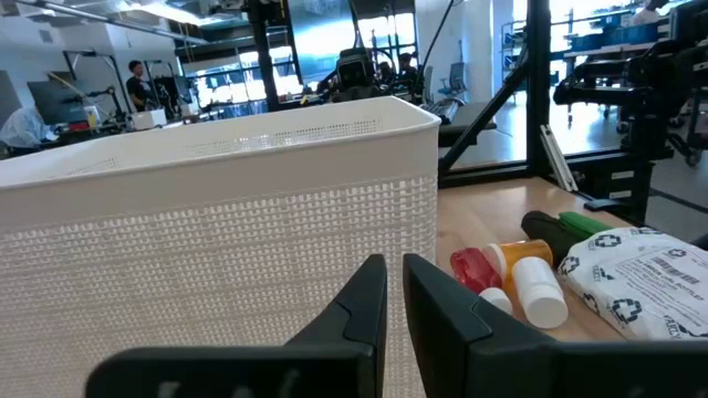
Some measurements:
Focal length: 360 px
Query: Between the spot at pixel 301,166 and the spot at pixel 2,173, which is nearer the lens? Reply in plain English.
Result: The spot at pixel 301,166, by the look of it.
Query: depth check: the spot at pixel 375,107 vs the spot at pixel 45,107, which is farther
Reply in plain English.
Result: the spot at pixel 45,107
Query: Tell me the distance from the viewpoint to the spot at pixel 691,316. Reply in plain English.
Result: Around 27.0 centimetres.
